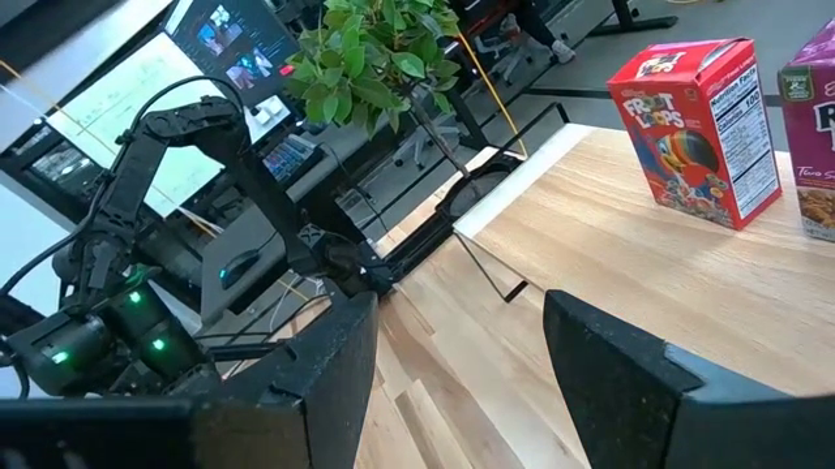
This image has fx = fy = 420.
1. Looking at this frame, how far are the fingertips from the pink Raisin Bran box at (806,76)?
21.2cm
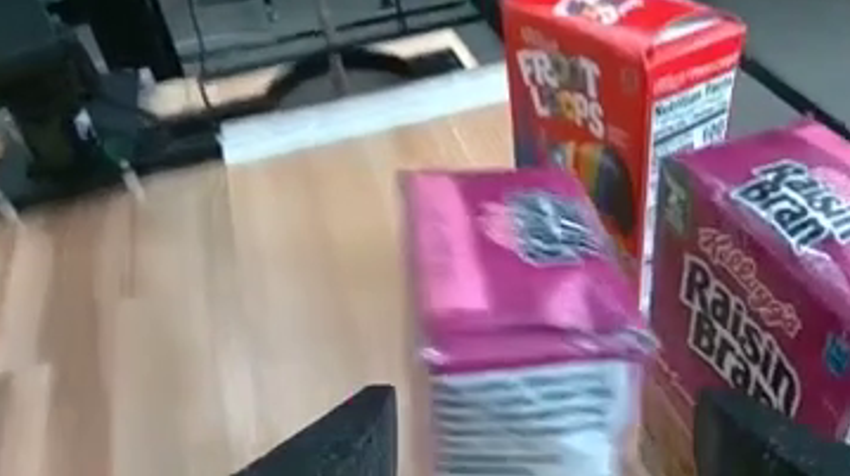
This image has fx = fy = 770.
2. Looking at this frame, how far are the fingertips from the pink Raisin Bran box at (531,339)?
2.0cm
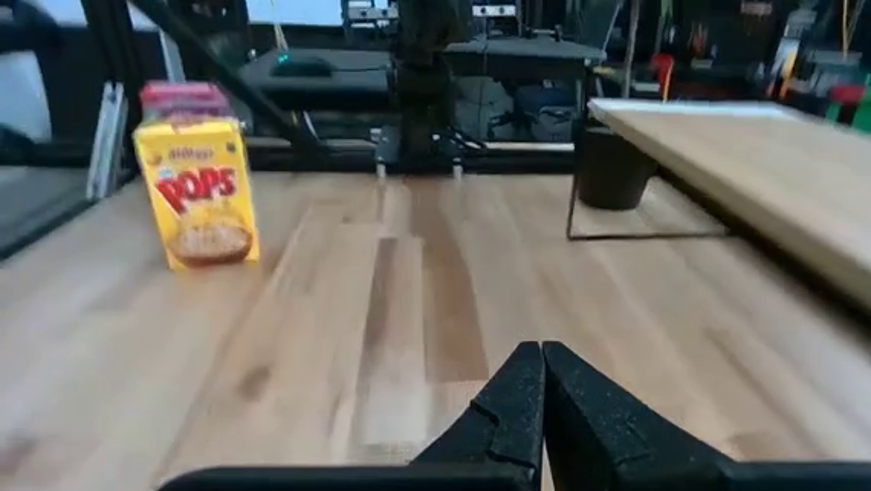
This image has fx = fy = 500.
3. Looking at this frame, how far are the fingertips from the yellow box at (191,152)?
40.4cm
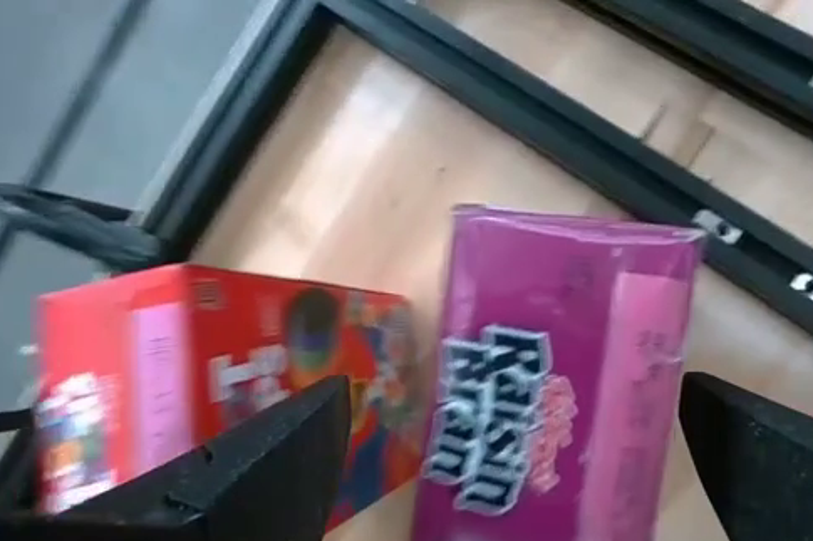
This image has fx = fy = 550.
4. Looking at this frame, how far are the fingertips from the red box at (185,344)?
7.0cm
